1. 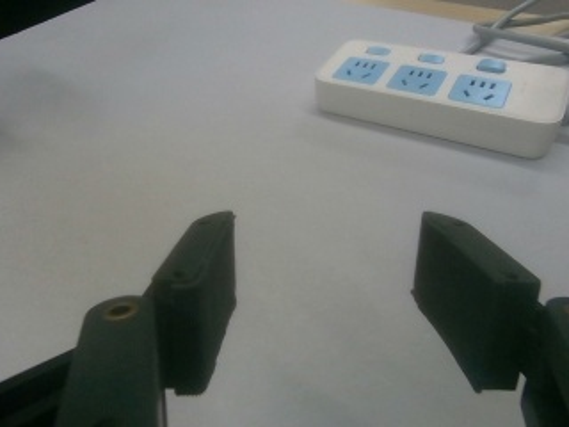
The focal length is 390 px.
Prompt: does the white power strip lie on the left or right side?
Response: right

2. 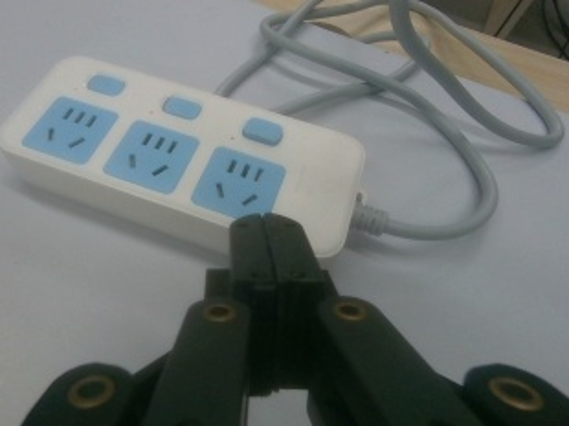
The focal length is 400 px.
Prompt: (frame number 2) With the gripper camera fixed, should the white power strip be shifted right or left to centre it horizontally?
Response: right

